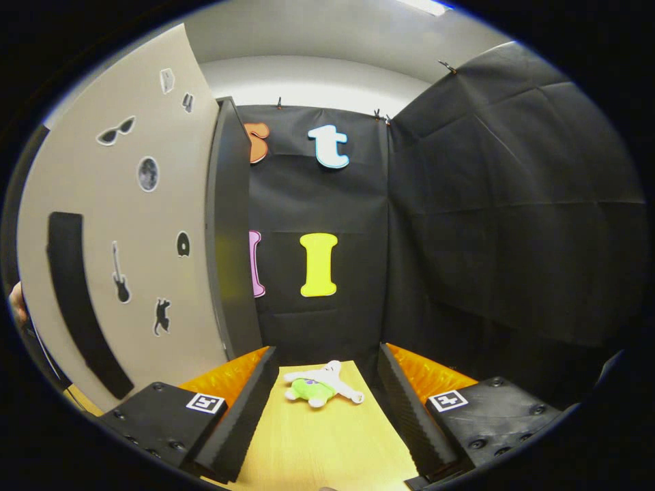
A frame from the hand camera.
Prompt: What depth does the camera see the surface at <432, 201> at? Answer in a sentence.
Response: From where the picture was taken, the surface at <432, 201> is about 0.730 meters away.

Prompt: From this vantage point, how far off is the surface at <348, 369>? Answer in a sentence.
Response: The distance from the camera to the surface at <348, 369> is 0.691 meters.

Prompt: Give me the depth of the surface at <329, 298>. Answer in a sentence.
Response: The camera is separated from the surface at <329, 298> by 0.905 meters.

Prompt: Is the surface at <342, 226> more than 0.6 meters from where the picture was taken?
Response: yes

Prompt: What is the distance between the camera and the surface at <301, 104>? Answer in a sentence.
Response: The surface at <301, 104> sits 0.874 meters from the camera.

